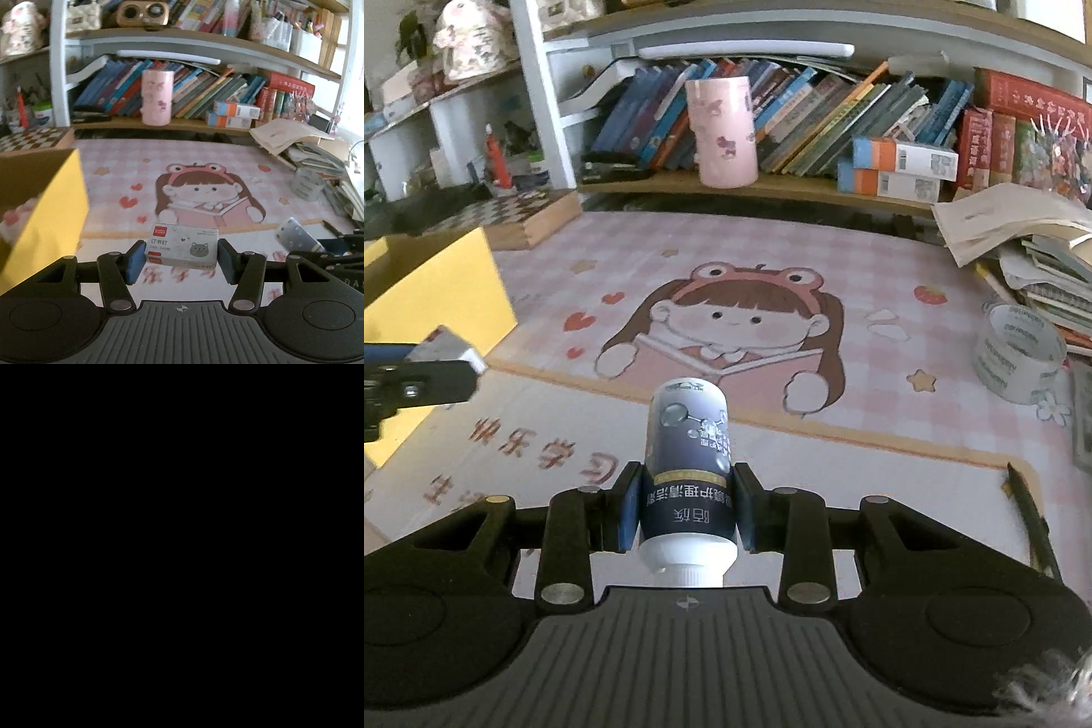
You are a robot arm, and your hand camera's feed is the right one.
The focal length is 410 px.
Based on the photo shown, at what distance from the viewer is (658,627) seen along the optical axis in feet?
0.16

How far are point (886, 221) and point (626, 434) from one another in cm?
51.0

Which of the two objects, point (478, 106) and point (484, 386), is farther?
point (478, 106)

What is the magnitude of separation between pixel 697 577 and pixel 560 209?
0.63 metres

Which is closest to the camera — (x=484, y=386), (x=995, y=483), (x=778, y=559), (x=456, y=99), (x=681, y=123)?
(x=778, y=559)

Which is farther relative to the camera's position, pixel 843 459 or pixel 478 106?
pixel 478 106

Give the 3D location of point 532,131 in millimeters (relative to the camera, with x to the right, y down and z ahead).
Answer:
(-440, -549, 788)

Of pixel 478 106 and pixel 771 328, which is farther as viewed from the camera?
pixel 478 106

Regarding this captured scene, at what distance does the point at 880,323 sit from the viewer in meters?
0.36

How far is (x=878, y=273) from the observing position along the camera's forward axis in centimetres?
43.0

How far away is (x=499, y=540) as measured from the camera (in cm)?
6.6

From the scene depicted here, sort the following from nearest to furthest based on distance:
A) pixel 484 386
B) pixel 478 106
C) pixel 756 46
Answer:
pixel 484 386, pixel 756 46, pixel 478 106

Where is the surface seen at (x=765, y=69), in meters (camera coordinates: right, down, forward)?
(0.065, -0.417, 0.485)

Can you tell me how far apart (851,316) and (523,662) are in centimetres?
37.0

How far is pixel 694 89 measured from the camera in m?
0.48

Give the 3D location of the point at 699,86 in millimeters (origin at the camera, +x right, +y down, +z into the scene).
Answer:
(-27, -371, 470)

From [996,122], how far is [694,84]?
16.96 inches

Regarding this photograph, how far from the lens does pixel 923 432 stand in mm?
266

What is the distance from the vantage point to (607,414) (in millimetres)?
295

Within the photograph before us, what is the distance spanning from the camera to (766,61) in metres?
0.48

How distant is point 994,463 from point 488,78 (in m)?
1.04

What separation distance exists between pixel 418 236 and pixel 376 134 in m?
0.90

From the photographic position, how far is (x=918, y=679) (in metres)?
0.04
